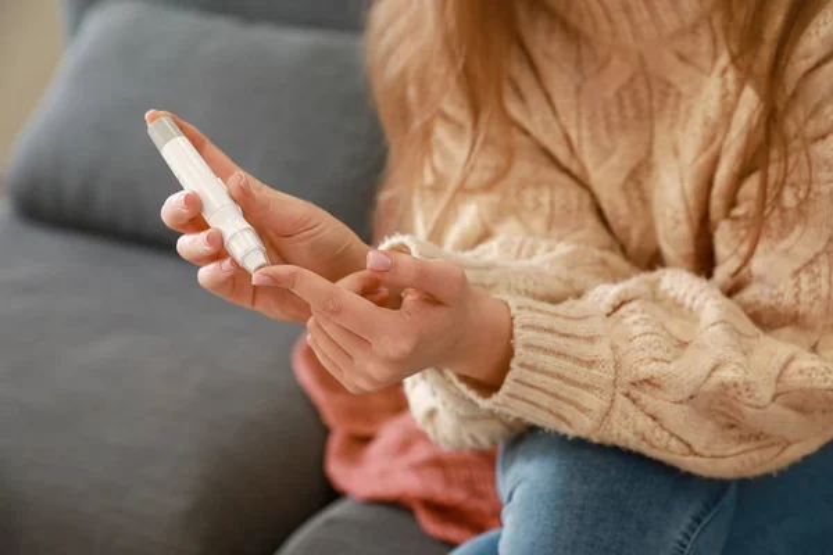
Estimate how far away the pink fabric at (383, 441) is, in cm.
101.0
